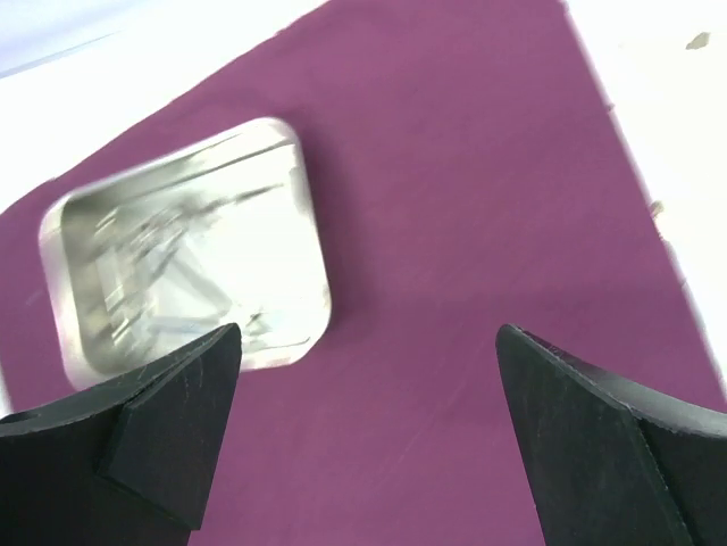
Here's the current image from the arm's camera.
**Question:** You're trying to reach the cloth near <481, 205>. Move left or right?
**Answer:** right

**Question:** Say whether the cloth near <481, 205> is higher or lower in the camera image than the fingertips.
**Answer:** higher

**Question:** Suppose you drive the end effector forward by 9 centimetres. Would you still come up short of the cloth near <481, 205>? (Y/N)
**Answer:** Y

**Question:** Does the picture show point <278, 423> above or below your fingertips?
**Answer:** below

